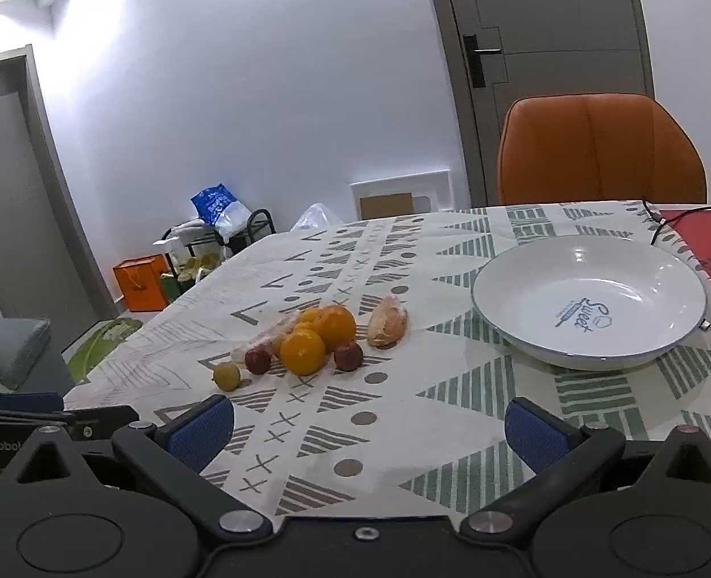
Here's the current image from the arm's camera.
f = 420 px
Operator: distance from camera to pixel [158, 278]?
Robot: 240.3 centimetres
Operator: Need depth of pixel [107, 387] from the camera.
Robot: 41.2 centimetres
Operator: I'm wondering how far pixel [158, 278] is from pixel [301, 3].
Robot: 174.4 centimetres
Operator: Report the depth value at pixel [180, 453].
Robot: 9.6 centimetres
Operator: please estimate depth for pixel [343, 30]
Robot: 161.0 centimetres
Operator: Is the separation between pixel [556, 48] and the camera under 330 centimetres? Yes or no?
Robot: yes
